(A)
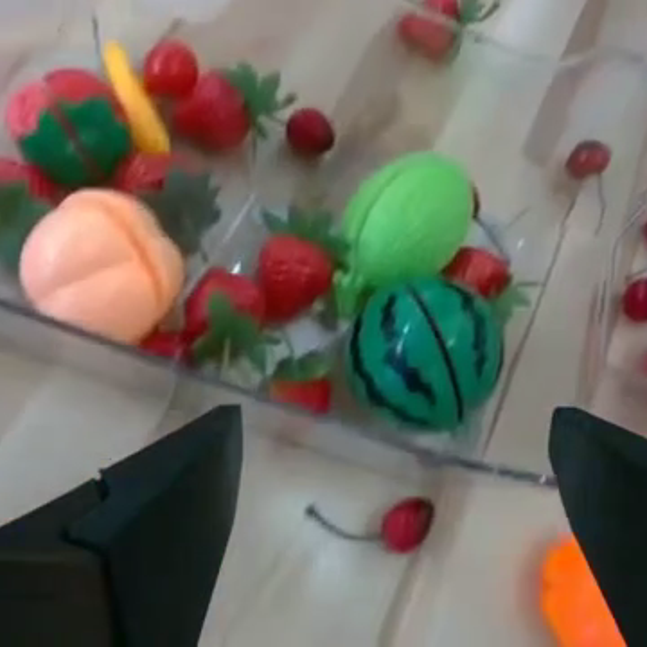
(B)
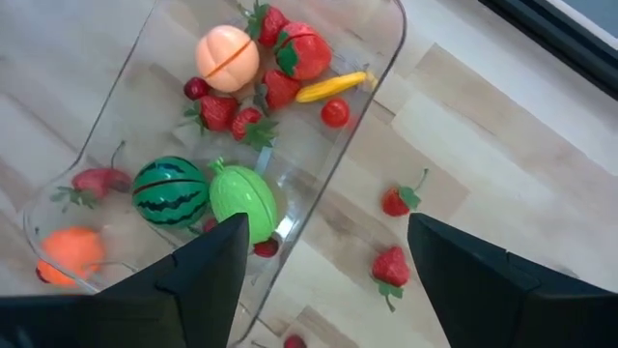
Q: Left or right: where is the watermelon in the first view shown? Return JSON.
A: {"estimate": "right"}
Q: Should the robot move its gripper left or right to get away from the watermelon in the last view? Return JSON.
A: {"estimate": "right"}
